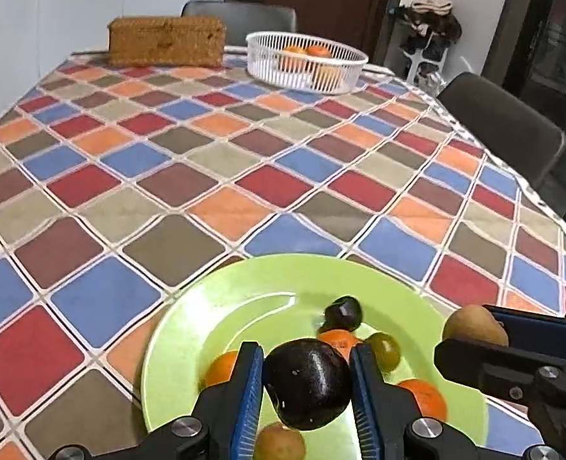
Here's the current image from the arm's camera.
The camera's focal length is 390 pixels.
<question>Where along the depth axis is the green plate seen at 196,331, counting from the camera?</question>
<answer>The green plate seen at 196,331 sits about 24.5cm away.</answer>
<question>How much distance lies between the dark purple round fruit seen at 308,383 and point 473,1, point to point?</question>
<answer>Around 226.5cm.</answer>
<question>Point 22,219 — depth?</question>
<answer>Maybe 32.8cm.</answer>
